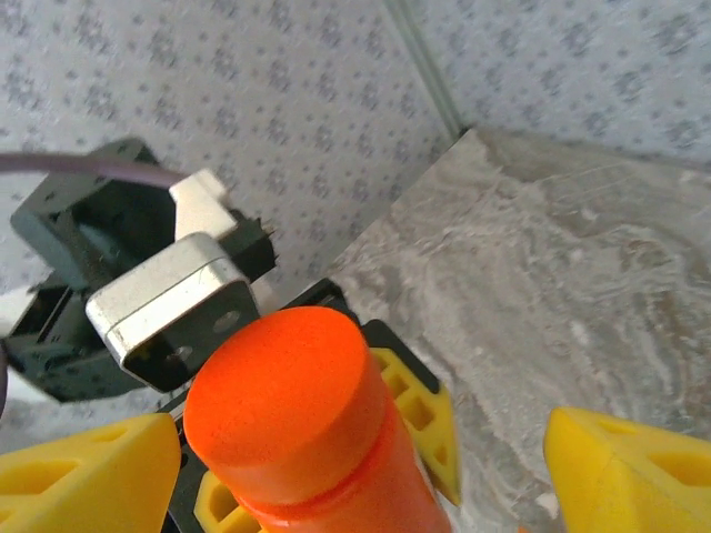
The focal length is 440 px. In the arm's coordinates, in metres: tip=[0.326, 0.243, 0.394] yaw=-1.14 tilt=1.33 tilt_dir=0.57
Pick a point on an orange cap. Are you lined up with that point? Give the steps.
Orange cap: at (284, 405)
Going straight down, the gripper lands at: (361, 431)
Gap right in the picture ≈ -0.014 m
Gap up in the picture ≈ 0.004 m
Picture right, in the arm's axes = (cos(yaw), sin(yaw)) = (cos(-1.14), sin(-1.14)) = (0.418, -0.909)
Picture up, in the arm's axes = (-sin(yaw), cos(yaw)) = (0.909, 0.418)
Move = gap right × picture right + gap up × picture up = -0.014 × (0.418, -0.909) + 0.004 × (0.909, 0.418) = (-0.002, 0.014) m
Target = tip + move = (0.326, 0.243) + (-0.002, 0.014) = (0.324, 0.257) m
Distance to move = √((-0.002)² + 0.014²) = 0.014 m
Lined up (within 0.02 m)? 0.014 < 0.02, so yes
